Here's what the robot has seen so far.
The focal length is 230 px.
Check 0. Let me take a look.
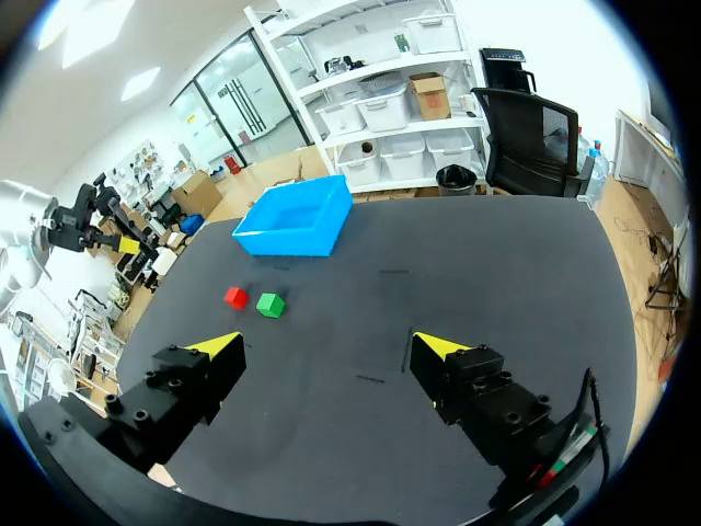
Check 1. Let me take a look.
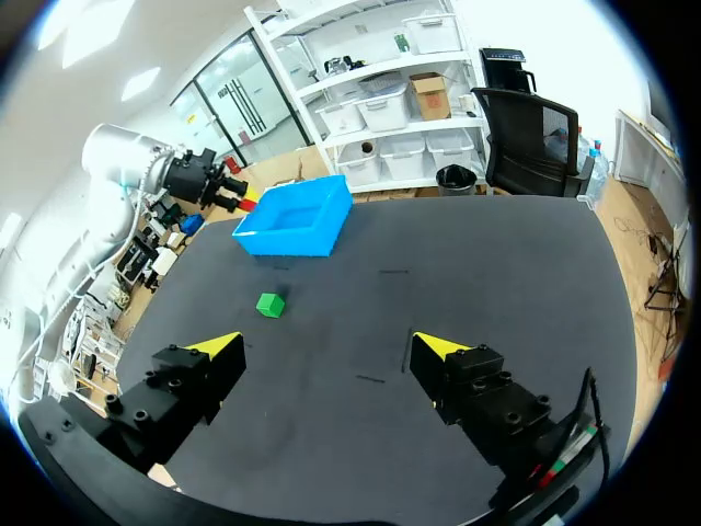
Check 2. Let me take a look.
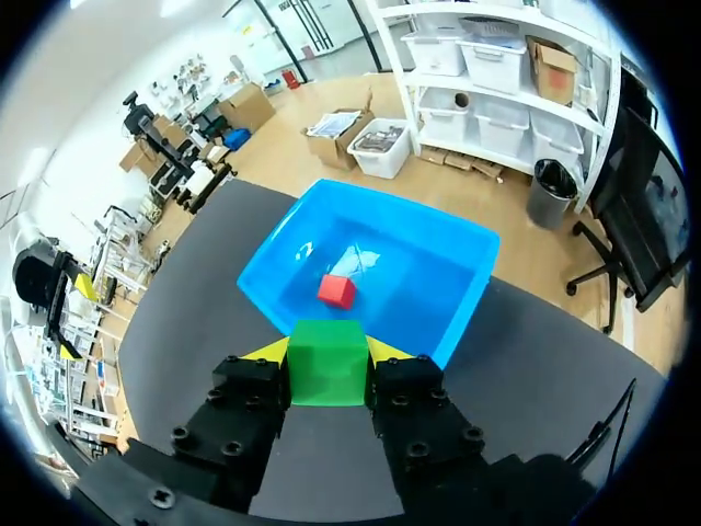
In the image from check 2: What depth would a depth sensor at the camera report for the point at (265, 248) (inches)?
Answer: It's about 10 inches away.
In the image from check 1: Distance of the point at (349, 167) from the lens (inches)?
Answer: I'd say 61 inches.
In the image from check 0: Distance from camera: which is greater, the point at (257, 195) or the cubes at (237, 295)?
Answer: The point at (257, 195) sits farther back.
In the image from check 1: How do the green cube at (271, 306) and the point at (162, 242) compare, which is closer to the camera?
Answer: It's the green cube at (271, 306).
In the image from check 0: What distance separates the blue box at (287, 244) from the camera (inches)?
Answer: Depth: 17 inches.
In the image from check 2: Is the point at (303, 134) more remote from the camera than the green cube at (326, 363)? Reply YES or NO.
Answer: YES
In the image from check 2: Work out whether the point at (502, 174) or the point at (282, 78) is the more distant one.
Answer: Probably the point at (282, 78).
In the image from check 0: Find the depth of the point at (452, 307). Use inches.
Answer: 10 inches from the camera.
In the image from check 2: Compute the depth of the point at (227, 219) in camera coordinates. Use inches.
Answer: I'd estimate 18 inches.
